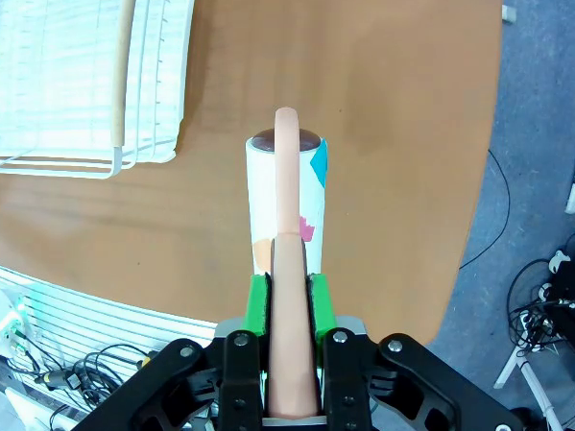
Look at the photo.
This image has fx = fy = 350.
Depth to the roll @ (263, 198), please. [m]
The roll @ (263, 198) sits about 0.198 m away.

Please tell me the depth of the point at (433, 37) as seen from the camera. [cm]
Roughly 35.7 cm from the viewpoint.

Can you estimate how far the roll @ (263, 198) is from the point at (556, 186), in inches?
~60.3 in

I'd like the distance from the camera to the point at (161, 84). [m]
I'd estimate 0.411 m.

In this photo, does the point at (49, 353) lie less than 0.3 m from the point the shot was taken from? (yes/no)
No.

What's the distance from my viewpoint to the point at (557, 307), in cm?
117.6 cm, roughly.

